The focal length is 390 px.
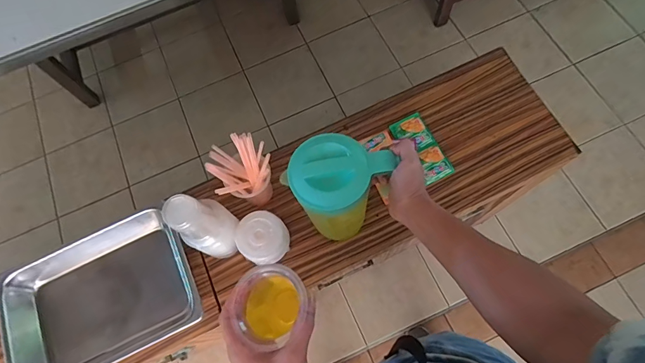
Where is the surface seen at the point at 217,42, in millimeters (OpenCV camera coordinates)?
(-467, -617, 1710)

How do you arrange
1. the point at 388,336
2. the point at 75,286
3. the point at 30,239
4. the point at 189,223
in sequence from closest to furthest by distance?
the point at 189,223 → the point at 75,286 → the point at 388,336 → the point at 30,239

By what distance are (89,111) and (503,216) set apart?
1680 mm

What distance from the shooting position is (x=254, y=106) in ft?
5.15

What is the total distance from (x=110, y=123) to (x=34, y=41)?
37.7 centimetres

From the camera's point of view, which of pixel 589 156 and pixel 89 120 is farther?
pixel 89 120

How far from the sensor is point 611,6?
1.57m

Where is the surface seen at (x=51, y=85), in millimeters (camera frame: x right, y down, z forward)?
(-1196, -422, 1698)

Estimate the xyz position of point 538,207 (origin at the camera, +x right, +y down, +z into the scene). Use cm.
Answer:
(73.0, 8.8, 131.2)

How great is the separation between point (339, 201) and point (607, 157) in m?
1.27

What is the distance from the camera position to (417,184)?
0.54 m

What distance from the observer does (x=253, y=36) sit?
1.67 m

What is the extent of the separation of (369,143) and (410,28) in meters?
1.05

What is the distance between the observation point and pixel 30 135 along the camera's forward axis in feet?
5.31

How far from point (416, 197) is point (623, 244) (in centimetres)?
122.4

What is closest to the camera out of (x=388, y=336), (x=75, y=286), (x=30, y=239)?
(x=75, y=286)

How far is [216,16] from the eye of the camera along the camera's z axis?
68.04 inches

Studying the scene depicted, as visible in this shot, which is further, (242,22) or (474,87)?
(242,22)

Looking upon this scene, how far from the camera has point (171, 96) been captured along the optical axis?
1.63m

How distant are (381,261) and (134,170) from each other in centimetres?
101.3

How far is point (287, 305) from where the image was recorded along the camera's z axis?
50.5 centimetres

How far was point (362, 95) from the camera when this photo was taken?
1539 millimetres

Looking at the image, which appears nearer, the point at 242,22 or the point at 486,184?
the point at 486,184
